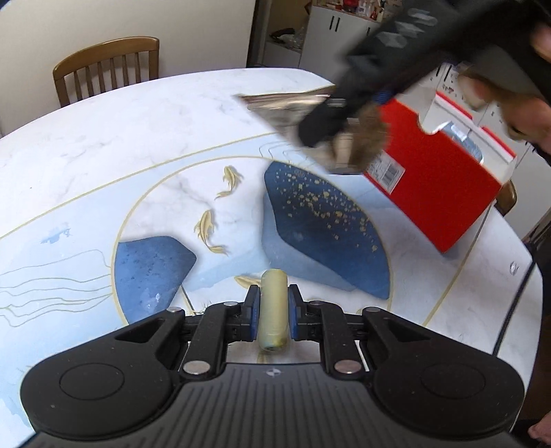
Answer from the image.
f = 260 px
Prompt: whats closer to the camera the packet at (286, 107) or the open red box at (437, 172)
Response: the packet

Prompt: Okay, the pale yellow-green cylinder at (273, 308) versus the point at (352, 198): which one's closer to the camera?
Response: the pale yellow-green cylinder at (273, 308)

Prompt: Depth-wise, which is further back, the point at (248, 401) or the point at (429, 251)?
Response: the point at (429, 251)

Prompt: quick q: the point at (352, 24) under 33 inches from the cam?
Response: no

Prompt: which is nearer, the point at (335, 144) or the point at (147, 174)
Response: the point at (335, 144)

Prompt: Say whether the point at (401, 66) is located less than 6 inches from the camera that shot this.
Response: yes

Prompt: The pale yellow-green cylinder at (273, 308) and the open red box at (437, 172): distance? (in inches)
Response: 8.6 inches

